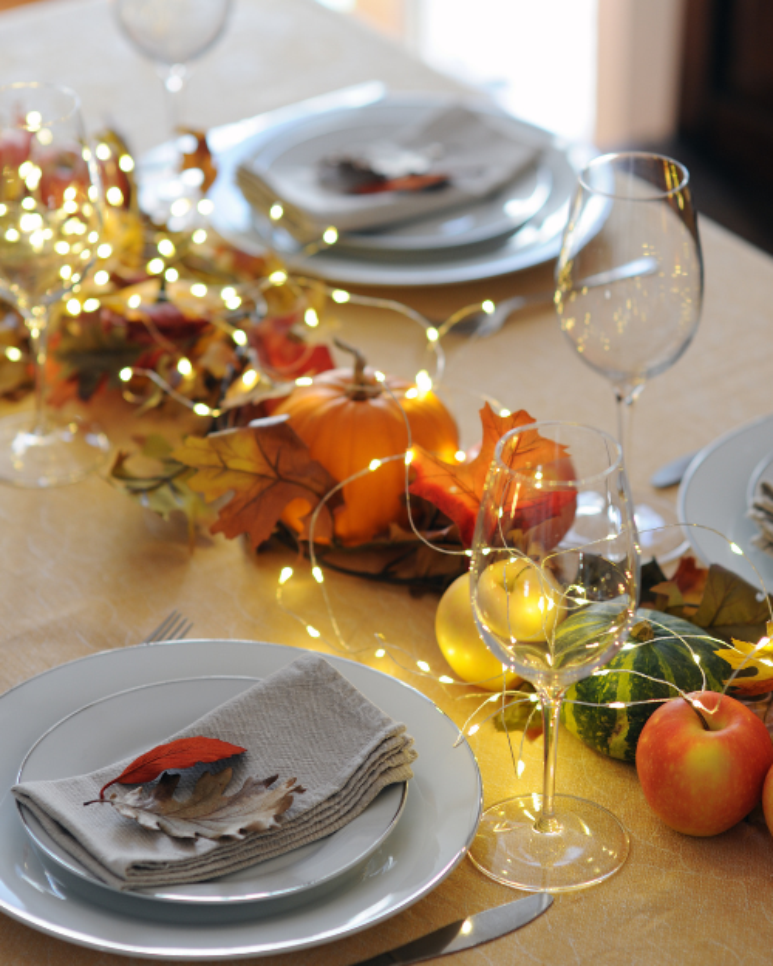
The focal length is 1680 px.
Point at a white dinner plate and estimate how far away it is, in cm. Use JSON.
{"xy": [149, 730], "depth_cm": 89.7}
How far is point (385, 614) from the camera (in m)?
1.05
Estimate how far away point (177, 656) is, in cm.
95.9
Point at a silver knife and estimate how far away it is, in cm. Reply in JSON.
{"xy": [466, 932], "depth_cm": 81.8}
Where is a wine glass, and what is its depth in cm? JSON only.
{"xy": [554, 631], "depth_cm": 80.8}
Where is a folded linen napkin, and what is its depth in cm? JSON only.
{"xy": [275, 744], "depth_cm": 87.1}
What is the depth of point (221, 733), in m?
0.87
